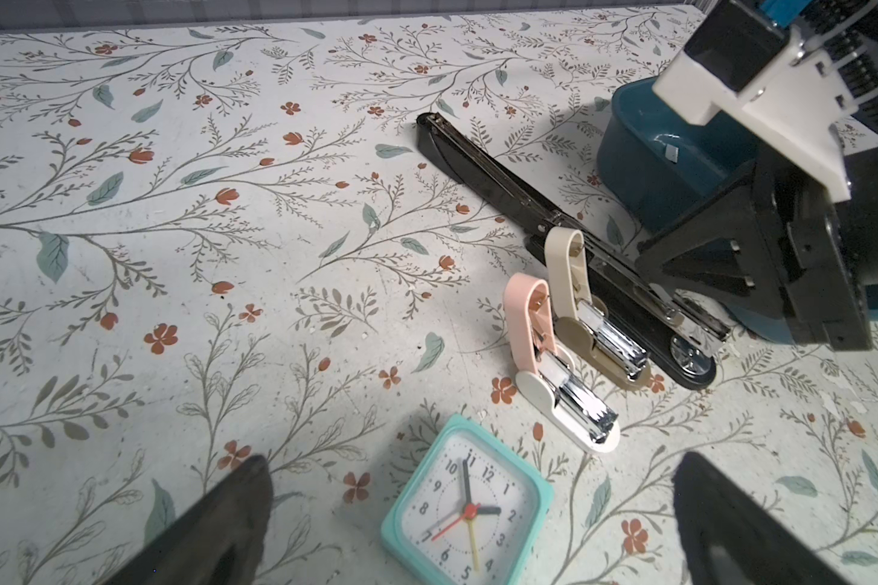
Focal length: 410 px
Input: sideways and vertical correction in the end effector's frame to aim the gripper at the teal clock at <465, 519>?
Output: 0.002 m to the left and 0.100 m down
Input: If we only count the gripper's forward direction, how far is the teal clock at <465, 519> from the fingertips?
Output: 0.052 m
